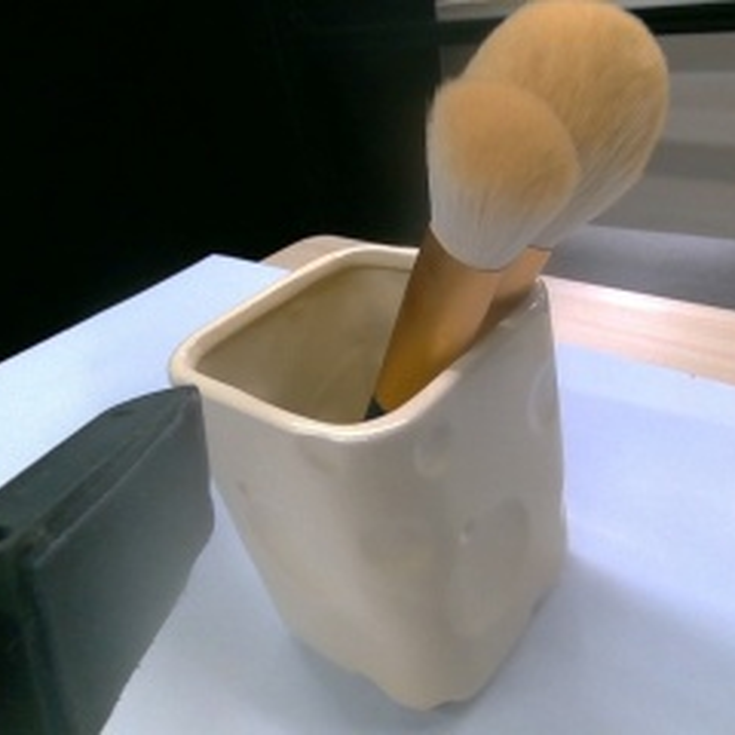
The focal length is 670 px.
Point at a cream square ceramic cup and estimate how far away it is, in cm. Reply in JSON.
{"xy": [396, 509], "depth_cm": 14.4}
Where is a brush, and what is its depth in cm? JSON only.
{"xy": [500, 148], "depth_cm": 12.6}
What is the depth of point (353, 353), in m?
0.22
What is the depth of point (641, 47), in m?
0.14
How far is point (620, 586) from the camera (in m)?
0.22
